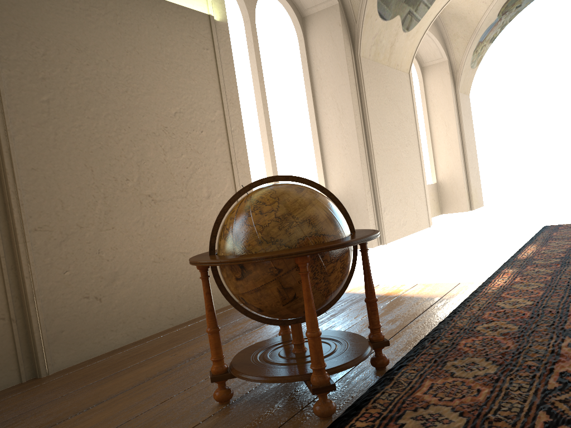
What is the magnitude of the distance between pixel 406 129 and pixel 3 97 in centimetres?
1009

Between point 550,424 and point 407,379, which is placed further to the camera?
point 407,379

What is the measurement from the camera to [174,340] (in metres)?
5.14

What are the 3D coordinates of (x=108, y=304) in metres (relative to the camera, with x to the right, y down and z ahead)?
(-1.84, 0.83, 5.13)

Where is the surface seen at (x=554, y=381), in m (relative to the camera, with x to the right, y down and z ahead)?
(1.53, 0.90, 2.81)

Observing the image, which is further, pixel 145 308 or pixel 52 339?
pixel 145 308

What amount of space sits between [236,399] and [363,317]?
2.00 m

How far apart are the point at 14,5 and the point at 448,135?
49.2 feet

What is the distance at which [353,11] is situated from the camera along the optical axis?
1050cm

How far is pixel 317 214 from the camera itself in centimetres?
301

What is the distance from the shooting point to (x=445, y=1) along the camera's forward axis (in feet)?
42.8

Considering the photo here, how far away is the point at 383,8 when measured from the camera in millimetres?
10947

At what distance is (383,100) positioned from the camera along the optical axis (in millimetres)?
11669

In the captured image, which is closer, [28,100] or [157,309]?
[28,100]

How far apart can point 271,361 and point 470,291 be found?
9.84 feet

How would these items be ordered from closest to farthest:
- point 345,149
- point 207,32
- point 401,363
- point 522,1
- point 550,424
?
point 550,424, point 401,363, point 207,32, point 345,149, point 522,1

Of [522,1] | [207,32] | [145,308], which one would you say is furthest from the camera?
[522,1]

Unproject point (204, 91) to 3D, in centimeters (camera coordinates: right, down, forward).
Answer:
(-108, -179, 664)

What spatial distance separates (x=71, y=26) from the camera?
5.09 meters

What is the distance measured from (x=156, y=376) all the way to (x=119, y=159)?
8.23 feet

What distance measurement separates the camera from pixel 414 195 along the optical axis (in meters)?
12.8

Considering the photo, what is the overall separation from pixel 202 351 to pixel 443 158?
48.1 feet

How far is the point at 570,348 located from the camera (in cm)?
325
